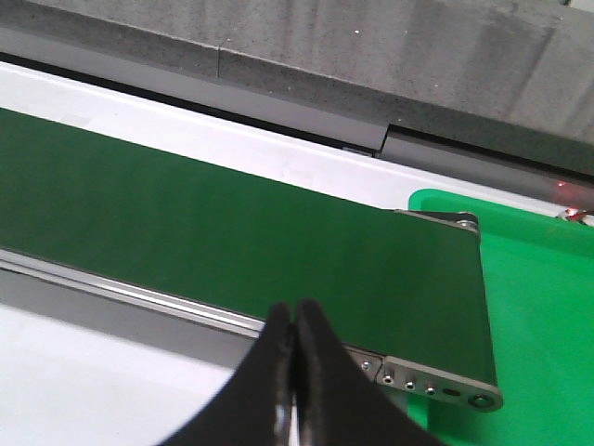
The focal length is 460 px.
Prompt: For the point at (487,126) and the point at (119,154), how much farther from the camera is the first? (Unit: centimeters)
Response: Depth difference is 12.2 centimeters.

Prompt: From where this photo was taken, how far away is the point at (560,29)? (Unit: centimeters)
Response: Depth: 84.5 centimeters.

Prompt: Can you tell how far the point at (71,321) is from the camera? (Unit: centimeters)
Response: Roughly 35.5 centimeters.

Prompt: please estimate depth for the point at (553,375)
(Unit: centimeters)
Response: About 38.6 centimeters from the camera.

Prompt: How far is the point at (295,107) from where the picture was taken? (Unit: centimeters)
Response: 57.6 centimeters or so.

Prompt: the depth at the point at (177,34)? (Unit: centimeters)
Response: 54.9 centimeters.

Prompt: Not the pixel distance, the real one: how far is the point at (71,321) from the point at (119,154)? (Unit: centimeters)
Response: The distance is about 14.4 centimeters.

